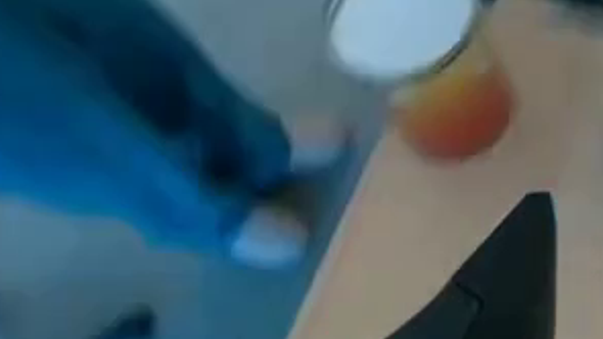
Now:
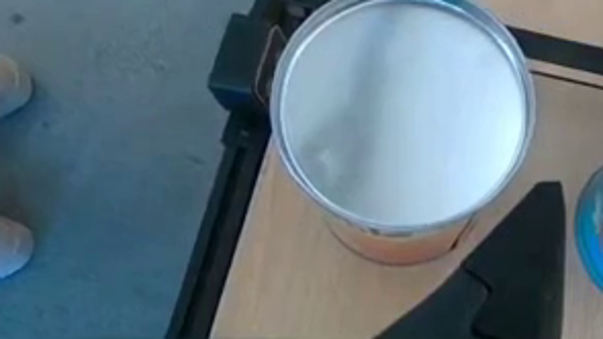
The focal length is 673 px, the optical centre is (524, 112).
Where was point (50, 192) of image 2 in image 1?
[324, 197]
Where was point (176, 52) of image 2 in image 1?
hidden
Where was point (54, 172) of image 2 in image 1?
[328, 181]
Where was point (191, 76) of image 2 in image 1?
hidden
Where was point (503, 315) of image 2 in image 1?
on the gripper
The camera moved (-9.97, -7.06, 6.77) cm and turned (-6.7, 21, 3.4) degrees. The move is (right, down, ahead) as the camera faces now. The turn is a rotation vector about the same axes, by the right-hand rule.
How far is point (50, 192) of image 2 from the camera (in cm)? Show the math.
Same point in image 1: (324, 197)
Lens distortion: too large to triangulate
Depth: about 111.5 cm
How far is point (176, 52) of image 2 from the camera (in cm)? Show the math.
Same point in image 1: hidden, so can't triangulate
Depth: about 122.3 cm
